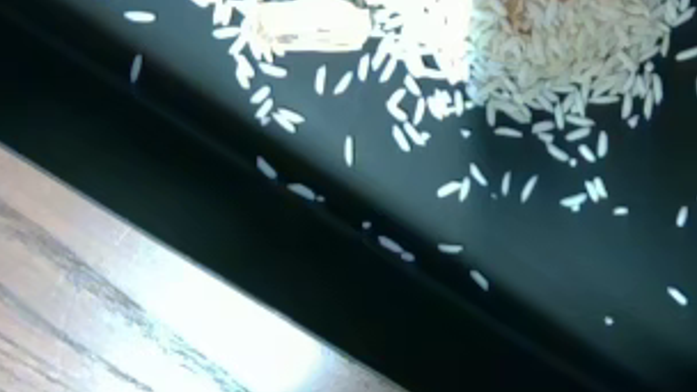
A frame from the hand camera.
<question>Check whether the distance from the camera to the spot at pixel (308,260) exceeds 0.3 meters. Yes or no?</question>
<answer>no</answer>
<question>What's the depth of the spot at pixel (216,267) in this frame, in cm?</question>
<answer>It's roughly 15.7 centimeters from the lens.</answer>
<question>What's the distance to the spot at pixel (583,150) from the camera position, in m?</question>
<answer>I'd say 0.178 meters.</answer>
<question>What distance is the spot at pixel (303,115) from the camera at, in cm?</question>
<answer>Maybe 18.8 centimeters.</answer>
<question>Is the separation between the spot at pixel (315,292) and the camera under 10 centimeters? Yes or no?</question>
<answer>no</answer>
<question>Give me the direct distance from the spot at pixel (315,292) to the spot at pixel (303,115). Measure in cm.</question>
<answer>4.5 centimeters or so.</answer>
